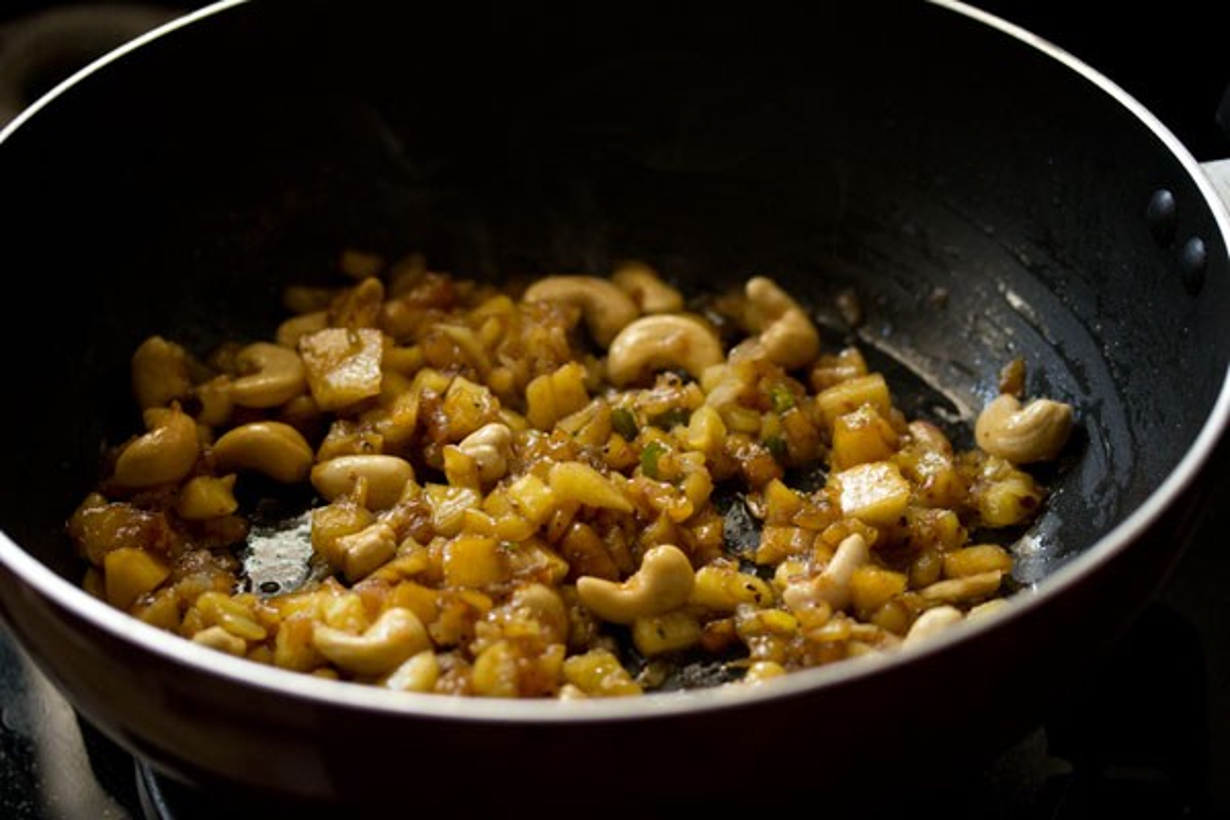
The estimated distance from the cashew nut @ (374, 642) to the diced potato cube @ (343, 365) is 100 millimeters.
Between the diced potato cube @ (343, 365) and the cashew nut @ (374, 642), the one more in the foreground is the cashew nut.
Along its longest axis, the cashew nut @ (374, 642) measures 22 millimeters.
